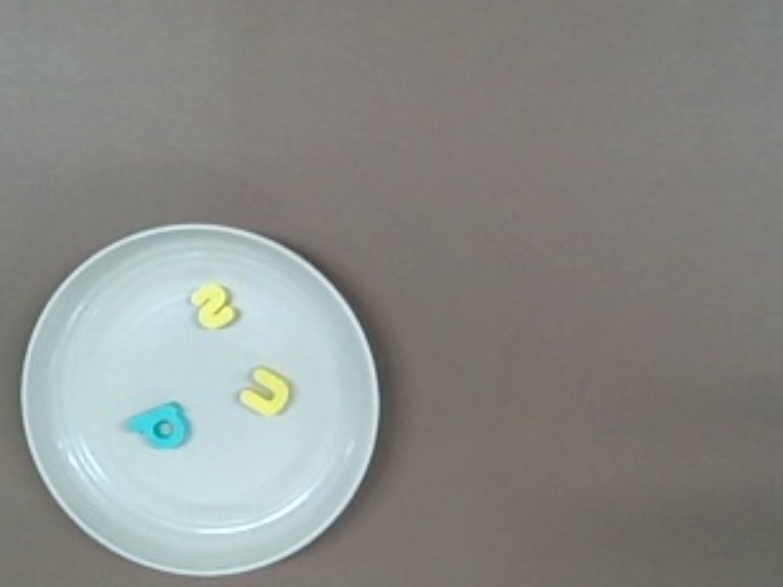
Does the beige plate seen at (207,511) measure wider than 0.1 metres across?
yes

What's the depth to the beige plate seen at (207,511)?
0.571 metres

